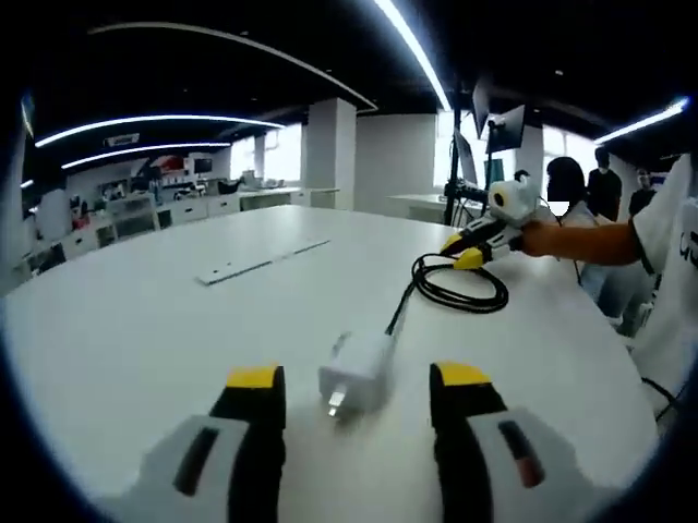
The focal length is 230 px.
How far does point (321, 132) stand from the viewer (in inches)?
159.98

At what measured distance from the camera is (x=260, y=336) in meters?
0.20

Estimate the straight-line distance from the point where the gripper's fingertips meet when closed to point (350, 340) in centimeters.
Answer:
1.9

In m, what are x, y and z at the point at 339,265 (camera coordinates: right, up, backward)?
(-0.023, -0.008, -0.372)

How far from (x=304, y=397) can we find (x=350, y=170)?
479.6cm

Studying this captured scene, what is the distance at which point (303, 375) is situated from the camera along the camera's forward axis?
6.16 inches

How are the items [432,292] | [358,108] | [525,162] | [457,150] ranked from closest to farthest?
[432,292] → [457,150] → [525,162] → [358,108]

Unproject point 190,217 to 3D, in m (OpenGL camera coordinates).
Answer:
(-1.537, 0.403, -1.737)

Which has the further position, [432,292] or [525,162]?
[525,162]

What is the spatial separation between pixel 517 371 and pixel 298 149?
5.79 meters

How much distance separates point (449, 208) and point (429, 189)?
13.168ft

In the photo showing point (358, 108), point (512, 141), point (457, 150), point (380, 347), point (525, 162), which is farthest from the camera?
point (358, 108)

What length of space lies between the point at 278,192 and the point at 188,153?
4.76m

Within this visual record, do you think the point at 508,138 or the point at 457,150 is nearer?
the point at 457,150

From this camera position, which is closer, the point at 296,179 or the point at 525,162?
the point at 525,162

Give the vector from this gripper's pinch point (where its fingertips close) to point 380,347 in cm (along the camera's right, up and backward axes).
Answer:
(1.9, -0.5, -1.4)

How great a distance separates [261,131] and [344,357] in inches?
268.22

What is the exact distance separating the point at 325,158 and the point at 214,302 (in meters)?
4.46

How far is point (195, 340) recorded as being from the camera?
17.2 cm

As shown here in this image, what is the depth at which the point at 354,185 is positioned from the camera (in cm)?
545.2

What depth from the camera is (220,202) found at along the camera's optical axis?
6.697 feet

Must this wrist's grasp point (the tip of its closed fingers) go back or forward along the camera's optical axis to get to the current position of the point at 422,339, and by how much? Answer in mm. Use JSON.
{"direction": "forward", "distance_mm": 78}

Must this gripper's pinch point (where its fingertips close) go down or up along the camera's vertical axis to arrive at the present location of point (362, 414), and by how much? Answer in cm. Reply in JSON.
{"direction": "down", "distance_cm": 5.0}

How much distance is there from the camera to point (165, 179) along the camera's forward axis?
417.0cm

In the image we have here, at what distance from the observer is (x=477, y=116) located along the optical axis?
0.70m

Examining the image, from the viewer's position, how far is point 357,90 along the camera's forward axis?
3528 millimetres

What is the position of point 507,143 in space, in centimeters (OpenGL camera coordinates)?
(109.6, 83.3, -120.5)
